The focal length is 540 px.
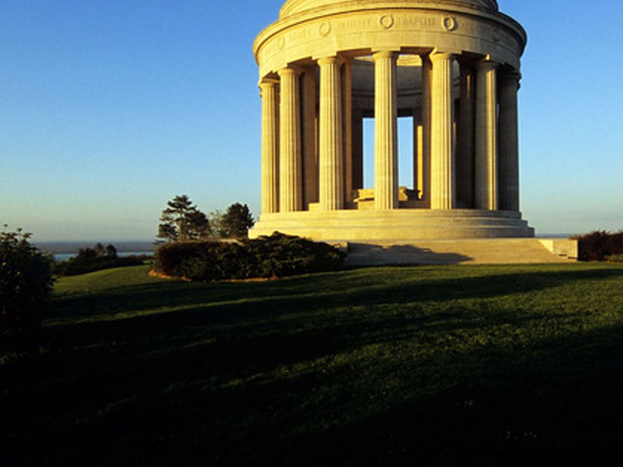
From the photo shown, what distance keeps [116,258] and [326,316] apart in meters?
30.1

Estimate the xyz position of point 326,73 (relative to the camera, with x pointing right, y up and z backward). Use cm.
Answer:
(93, 982, -3347)

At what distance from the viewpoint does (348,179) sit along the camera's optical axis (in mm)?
37042

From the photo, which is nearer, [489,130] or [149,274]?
[149,274]

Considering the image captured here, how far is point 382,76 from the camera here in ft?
108

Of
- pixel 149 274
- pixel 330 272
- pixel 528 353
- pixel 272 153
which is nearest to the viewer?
pixel 528 353

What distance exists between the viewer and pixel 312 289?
17.2 metres

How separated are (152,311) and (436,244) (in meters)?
18.0

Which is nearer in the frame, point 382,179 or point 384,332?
point 384,332

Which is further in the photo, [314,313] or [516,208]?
[516,208]

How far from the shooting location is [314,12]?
3347 cm

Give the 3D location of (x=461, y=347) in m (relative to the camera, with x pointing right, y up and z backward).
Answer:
(2.51, -1.90, -8.87)

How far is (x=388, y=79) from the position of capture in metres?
32.8

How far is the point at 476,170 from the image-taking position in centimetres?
3571

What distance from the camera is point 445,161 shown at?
3302cm

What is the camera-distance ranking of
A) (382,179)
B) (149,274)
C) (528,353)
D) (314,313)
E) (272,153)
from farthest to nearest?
(272,153), (382,179), (149,274), (314,313), (528,353)

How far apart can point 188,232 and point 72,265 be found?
1007 inches

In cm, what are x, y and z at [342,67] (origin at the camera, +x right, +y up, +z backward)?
(213, 1123, -3692)

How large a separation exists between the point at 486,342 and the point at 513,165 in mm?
30882

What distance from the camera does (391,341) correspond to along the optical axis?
9494 mm

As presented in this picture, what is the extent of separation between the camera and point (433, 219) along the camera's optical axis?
1232 inches

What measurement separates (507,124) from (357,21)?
502 inches

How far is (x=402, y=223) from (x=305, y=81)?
13.9 m
